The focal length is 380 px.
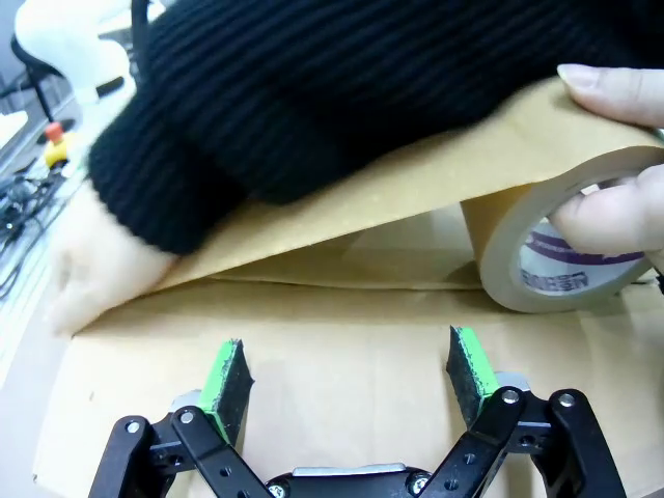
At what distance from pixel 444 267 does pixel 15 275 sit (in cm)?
64.4

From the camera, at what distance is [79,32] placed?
1.257 feet

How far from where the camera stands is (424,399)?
137 millimetres

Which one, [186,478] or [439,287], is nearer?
[186,478]

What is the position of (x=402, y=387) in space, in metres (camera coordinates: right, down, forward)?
(0.027, 0.051, 0.141)

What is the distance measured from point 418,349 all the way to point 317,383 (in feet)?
0.144

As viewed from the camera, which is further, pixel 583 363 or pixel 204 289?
pixel 204 289

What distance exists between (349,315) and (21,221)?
699mm

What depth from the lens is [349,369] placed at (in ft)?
0.483

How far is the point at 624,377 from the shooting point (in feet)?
0.431

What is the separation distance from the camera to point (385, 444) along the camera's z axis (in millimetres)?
127

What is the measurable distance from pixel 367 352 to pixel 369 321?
0.049 feet

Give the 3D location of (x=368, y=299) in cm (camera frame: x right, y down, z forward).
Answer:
(1.6, 1.9, 17.0)

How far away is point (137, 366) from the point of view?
0.484 feet

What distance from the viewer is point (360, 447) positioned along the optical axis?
12.6 centimetres

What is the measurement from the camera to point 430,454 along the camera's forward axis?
12.2 centimetres

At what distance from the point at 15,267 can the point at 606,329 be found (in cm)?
74.5

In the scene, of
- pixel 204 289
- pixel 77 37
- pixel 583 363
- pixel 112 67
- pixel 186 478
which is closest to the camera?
pixel 186 478

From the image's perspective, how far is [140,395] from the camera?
13.9 cm

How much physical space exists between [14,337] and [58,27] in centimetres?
45.0

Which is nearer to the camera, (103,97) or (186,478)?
(186,478)

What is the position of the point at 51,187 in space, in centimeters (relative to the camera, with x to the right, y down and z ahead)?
(-54.4, -13.5, 58.0)

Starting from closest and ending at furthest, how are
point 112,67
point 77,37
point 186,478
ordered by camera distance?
1. point 186,478
2. point 77,37
3. point 112,67
